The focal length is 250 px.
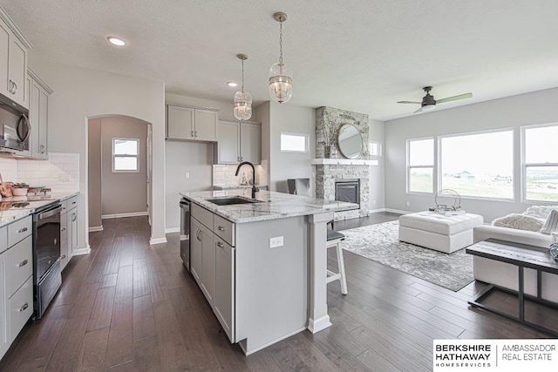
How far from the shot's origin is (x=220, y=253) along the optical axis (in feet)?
6.27

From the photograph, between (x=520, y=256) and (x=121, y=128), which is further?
(x=121, y=128)

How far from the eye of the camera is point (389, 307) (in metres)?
2.34

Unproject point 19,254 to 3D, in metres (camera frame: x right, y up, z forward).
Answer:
(-1.89, -0.50, 1.84)

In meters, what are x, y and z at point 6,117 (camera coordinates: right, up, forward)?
(-2.55, 0.64, 2.36)

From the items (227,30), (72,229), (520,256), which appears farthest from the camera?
(72,229)

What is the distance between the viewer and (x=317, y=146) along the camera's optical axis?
6.39m

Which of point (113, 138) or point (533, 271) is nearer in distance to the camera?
point (533, 271)

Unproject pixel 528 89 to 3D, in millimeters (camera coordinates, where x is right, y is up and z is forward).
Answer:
(4910, 1902, 4969)

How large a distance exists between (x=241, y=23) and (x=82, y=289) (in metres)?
3.30

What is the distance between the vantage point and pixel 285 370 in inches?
61.9

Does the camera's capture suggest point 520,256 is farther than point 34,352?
Yes

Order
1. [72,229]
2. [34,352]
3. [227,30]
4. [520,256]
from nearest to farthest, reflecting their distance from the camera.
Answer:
1. [34,352]
2. [520,256]
3. [227,30]
4. [72,229]

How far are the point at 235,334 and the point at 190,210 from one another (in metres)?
1.54

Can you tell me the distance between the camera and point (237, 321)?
170 cm

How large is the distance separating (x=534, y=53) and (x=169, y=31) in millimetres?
4822

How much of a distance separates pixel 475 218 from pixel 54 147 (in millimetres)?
6714

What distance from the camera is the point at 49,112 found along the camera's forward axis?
364cm

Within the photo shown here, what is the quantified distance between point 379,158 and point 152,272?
7.13 m

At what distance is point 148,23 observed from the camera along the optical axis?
2723mm

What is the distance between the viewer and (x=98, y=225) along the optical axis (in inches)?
210

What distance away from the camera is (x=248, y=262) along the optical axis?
1.72 m

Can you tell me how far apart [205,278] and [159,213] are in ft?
8.36
